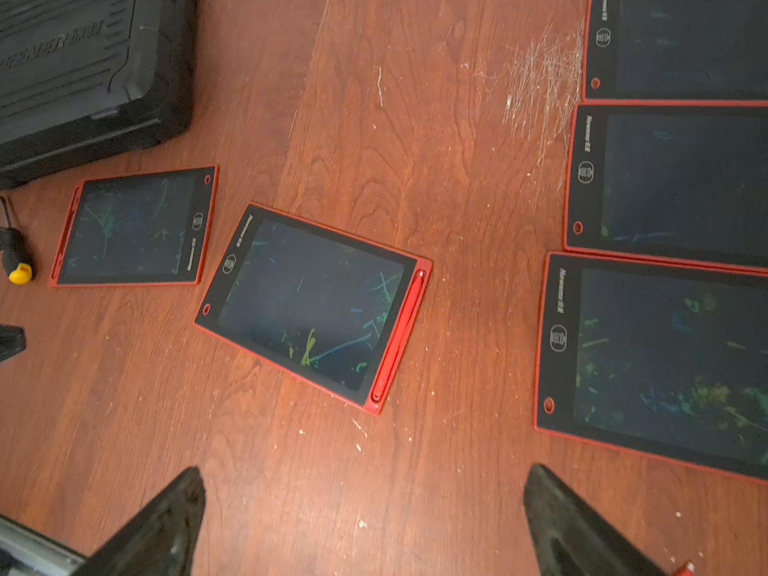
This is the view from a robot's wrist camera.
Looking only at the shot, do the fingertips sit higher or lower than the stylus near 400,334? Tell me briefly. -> The fingertips are lower in the shot.
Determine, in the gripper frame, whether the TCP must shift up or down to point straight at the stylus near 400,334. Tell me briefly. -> It's down in the gripper's frame.
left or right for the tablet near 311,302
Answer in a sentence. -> Aligning the TCP with the tablet near 311,302 requires a shift to the left.
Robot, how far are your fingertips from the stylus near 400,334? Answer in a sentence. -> The distance separating the stylus near 400,334 from the fingertips is 22.7 cm.
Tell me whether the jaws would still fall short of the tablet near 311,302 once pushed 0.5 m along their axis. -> No
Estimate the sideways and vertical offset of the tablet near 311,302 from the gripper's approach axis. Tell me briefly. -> Move 5.9 cm left and 7.6 cm down.
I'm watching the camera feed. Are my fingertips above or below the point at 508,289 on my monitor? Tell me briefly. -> In the photo, the fingertips are below the point at 508,289.
